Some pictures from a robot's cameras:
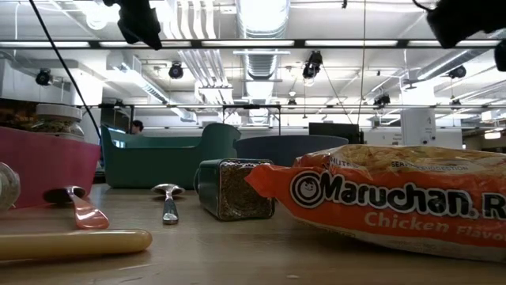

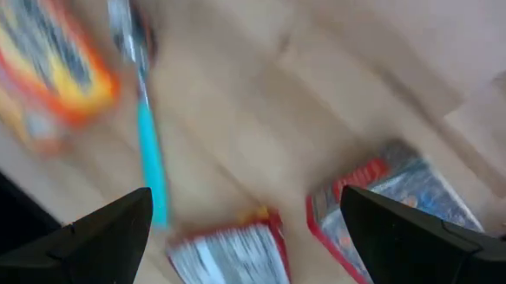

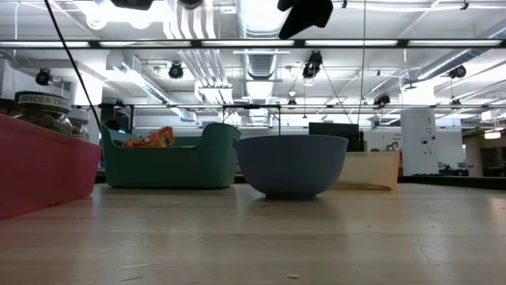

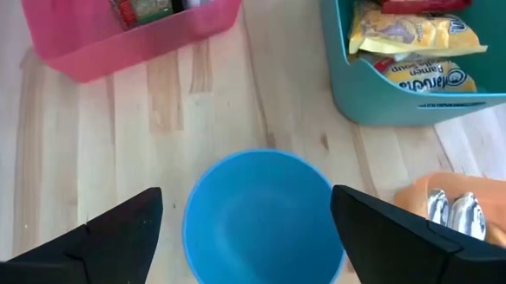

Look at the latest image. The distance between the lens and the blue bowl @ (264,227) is 316 mm.
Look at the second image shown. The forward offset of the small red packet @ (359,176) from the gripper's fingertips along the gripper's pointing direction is 73 mm.
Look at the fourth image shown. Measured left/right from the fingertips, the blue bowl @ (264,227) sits 31 mm to the right.
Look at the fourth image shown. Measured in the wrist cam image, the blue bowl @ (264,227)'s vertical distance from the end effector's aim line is 132 mm down.
